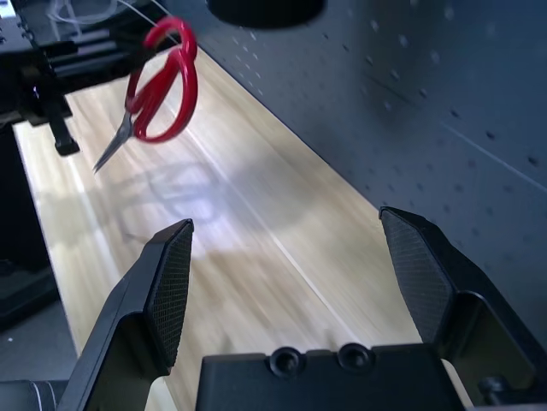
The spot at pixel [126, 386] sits 7.7 centimetres from the camera.
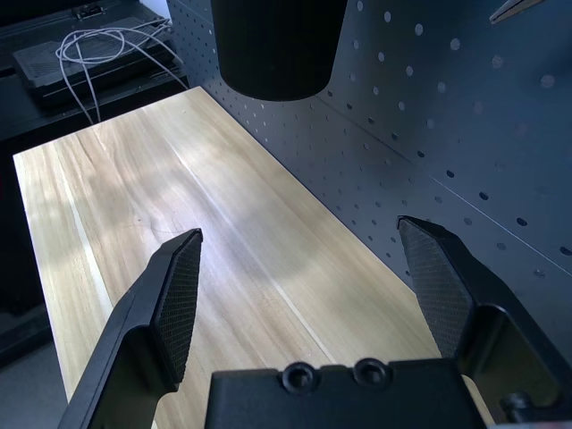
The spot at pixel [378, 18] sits 20.8 centimetres from the camera.
